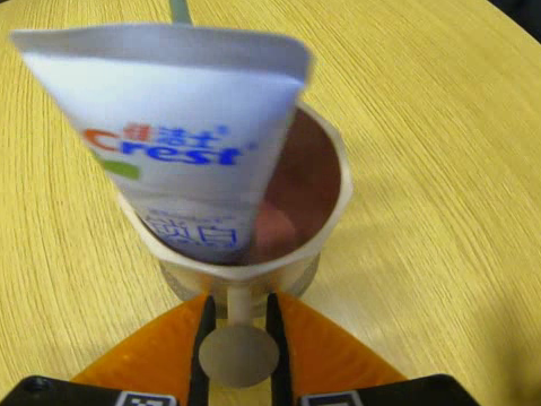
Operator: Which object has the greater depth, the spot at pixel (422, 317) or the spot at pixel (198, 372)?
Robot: The spot at pixel (422, 317) is deeper.
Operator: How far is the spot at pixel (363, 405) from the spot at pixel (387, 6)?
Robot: Just about 43.4 cm.
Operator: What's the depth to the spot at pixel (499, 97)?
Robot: That's 31.1 cm.
